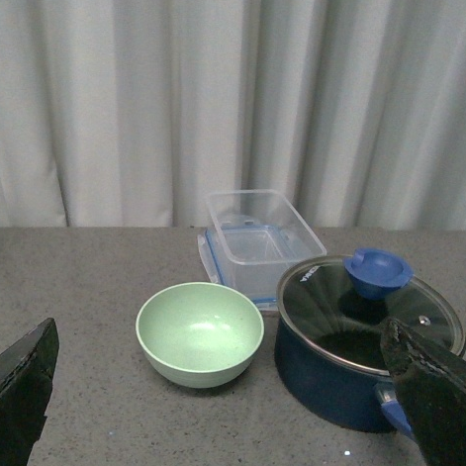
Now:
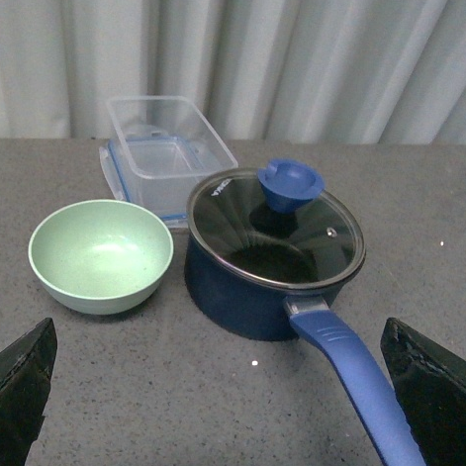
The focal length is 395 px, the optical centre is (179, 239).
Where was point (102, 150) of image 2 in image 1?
[200, 238]
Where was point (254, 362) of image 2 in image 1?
[347, 452]
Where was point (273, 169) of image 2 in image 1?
[360, 258]
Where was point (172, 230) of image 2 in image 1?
[263, 312]
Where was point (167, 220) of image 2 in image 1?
[259, 302]
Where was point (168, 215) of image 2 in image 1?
[260, 298]
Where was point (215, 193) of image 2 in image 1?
[303, 279]
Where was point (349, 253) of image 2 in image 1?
[448, 344]
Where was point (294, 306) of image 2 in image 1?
[386, 393]
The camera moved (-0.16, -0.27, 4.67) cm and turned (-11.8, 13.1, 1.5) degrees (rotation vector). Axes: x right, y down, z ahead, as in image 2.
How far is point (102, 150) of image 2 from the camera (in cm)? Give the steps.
Same point in image 1: (200, 238)
Lens distortion: small
With the camera's turn undone = (200, 238) rotated by (11.8, -13.1, -1.5) degrees = (107, 155)
Parallax in x = 107 − 102 = 5 px, too small to triangulate
Depth ≈ 57.6 cm
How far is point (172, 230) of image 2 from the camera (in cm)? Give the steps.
Same point in image 1: (263, 312)
Lens distortion: small
With the camera's turn undone = (263, 312) rotated by (11.8, -13.1, -1.5) degrees = (171, 228)
Parallax in y = 228 − 230 = -2 px, too small to triangulate
Depth ≈ 48.4 cm
